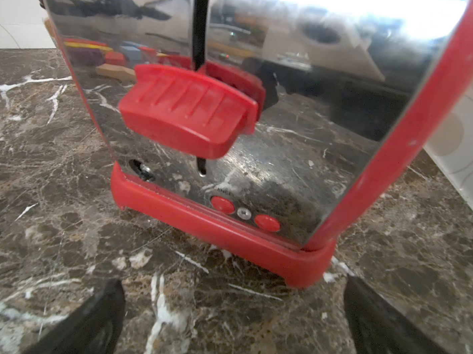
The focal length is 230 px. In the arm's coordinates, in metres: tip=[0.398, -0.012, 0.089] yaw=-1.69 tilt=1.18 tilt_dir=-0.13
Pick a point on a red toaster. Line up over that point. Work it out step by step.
Red toaster: at (187, 116)
Where the gripper would land: (229, 321)
Offset right in the image ≈ -0.018 m
Offset up in the image ≈ 0.029 m
Image right, in the arm's axes = (cos(yaw), sin(yaw)) = (cos(-1.69), sin(-1.69)) = (-0.119, -0.993)
Image up, in the arm's axes = (-sin(yaw), cos(yaw)) = (0.993, -0.119)
Move = offset right · image right + offset up · image up = -0.018 · (-0.119, -0.993) + 0.029 · (0.993, -0.119) = (0.031, 0.014) m
New position = tip + move = (0.398, -0.012) + (0.031, 0.014) = (0.429, 0.002) m
Length of the move = √(0.031² + 0.014²) = 0.034 m
Already lined up (within 0.02 m)? 0.034 ≥ 0.02, so no
